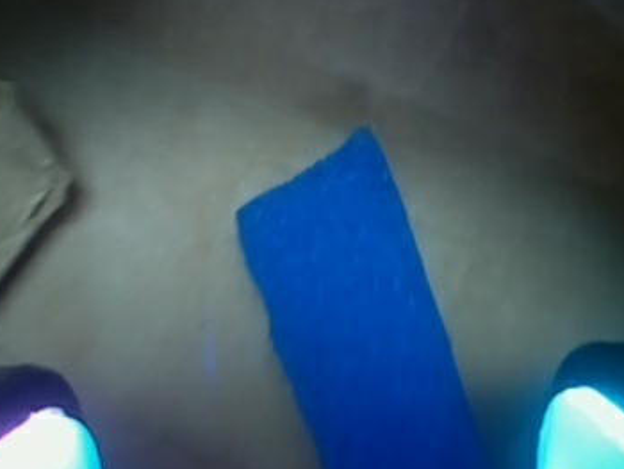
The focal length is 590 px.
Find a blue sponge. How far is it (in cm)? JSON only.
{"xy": [361, 341], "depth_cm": 9.6}
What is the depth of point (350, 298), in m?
0.097
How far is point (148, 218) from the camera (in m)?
0.120
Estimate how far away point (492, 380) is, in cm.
11.1
